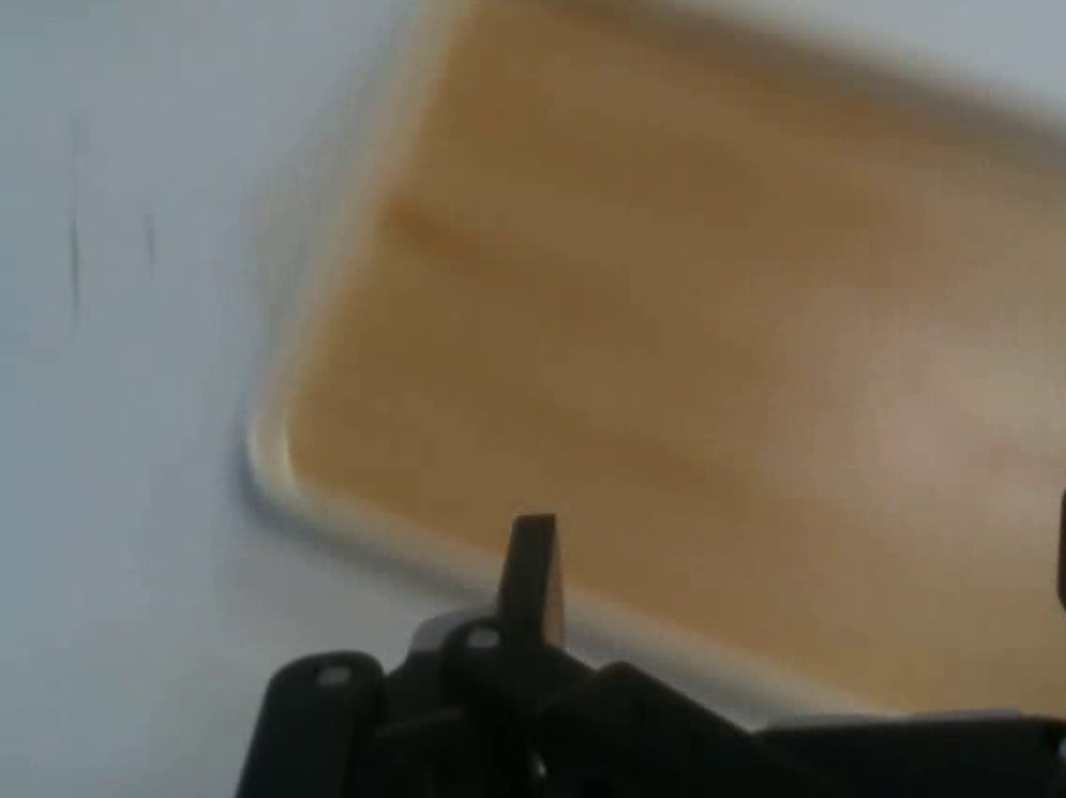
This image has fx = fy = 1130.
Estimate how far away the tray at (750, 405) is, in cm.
36.6
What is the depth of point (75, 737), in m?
0.327
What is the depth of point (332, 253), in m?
0.363
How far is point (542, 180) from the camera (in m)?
0.370
